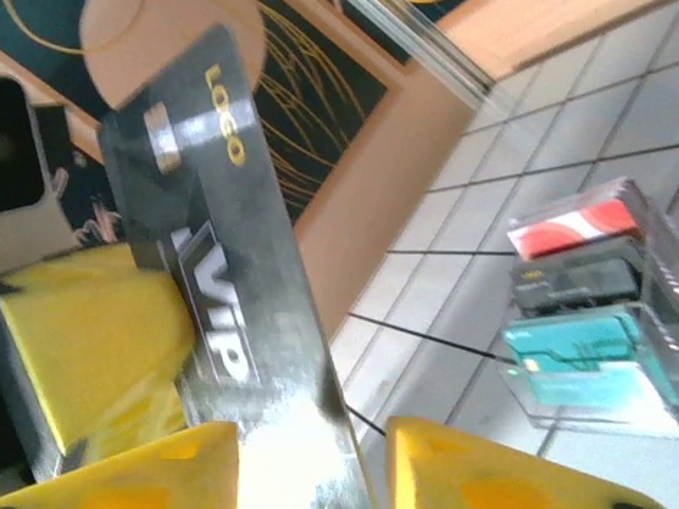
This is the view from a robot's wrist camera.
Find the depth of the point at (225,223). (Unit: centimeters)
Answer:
approximately 9.3 cm
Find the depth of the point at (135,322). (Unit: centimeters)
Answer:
approximately 11.0 cm
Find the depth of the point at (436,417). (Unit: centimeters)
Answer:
approximately 47.8 cm
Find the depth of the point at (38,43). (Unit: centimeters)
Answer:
approximately 69.8 cm
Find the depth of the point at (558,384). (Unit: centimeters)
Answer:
approximately 36.3 cm
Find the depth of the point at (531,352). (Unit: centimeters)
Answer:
approximately 37.2 cm
